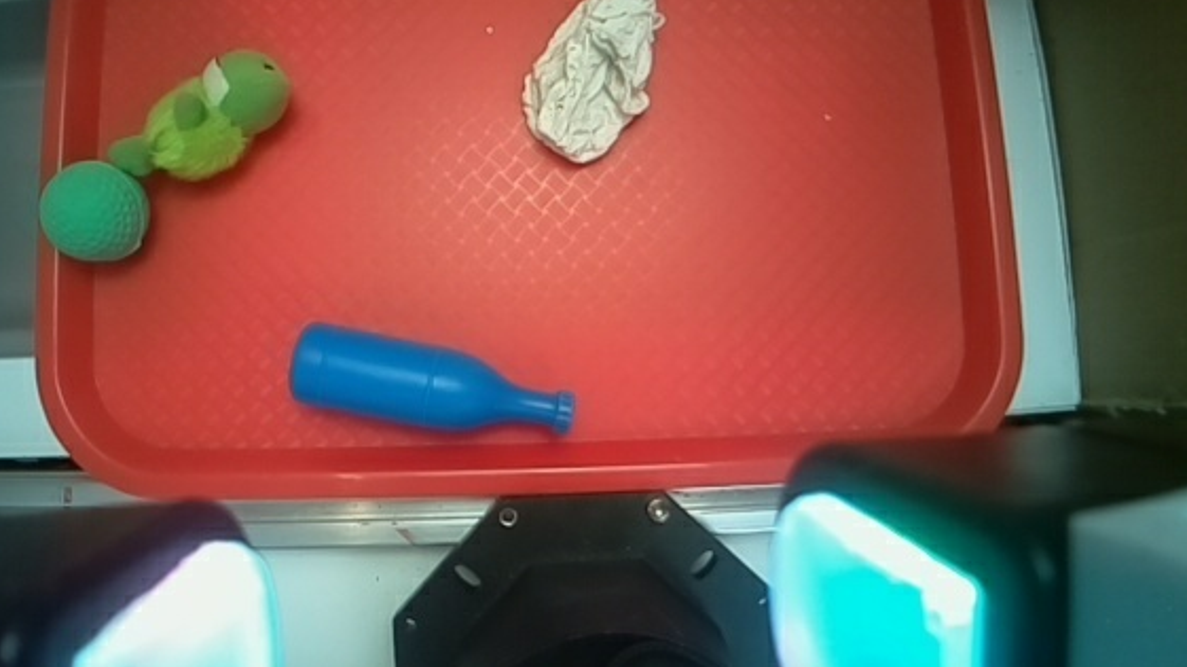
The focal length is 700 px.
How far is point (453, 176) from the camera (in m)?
0.304
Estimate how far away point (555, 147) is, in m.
0.302
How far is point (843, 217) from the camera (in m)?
0.305
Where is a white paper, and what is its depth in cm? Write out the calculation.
Location: (597, 66)
Opposite edges: (542, 141), (657, 0)
Apparent size = √((657 − 542)² + (141 − 0)²) = 182 px
Real size ≈ 8.2 cm
Depth = focal length × real size / apparent size = 700 × 8.2 / 182 = 31.5 cm
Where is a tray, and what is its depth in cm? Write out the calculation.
Location: (819, 246)
Opposite edges: (42, 159), (1000, 135)
Apparent size = √((1000 − 42)² + (159 − 135)²) = 958 px
Real size ≈ 41.9 cm
Depth = focal length × real size / apparent size = 700 × 41.9 / 958 = 30.6 cm
